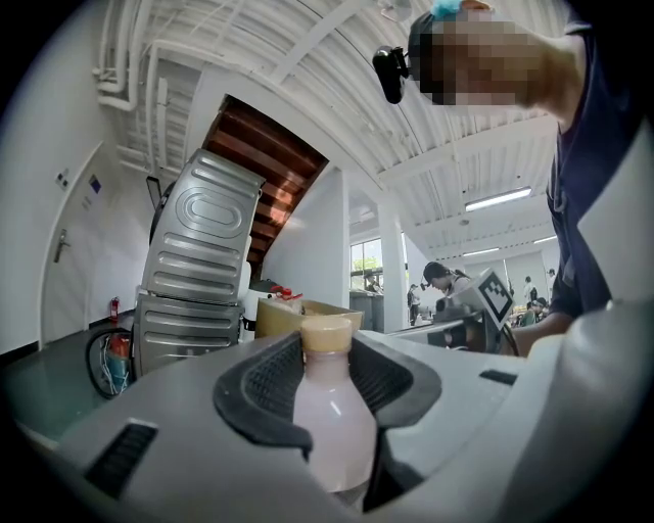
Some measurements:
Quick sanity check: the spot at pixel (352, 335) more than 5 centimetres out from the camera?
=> yes
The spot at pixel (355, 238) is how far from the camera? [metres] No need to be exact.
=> 3.79 metres
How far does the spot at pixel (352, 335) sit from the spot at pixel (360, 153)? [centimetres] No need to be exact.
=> 195 centimetres
